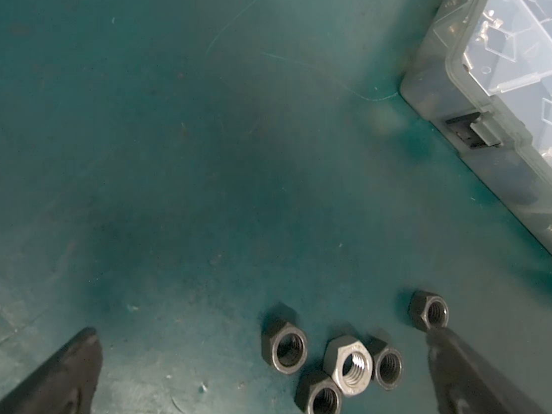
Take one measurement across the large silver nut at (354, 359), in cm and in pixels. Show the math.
Physical size ≈ 2.4 cm
Opposite edges: (331, 378), (367, 349)
Apparent size = √((367 - 331)² + (378 - 349)²) = 46 px
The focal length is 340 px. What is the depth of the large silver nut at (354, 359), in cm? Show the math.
Depth = focal length × physical size / apparent size = 340 × 2.4 / 46 = 17.7 cm
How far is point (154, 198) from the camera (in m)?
0.158
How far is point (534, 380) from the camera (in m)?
0.248
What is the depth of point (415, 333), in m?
0.209
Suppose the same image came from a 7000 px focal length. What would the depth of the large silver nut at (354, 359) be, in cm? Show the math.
Depth = focal length × physical size / apparent size = 7000 × 2.4 / 46 = 365.2 cm
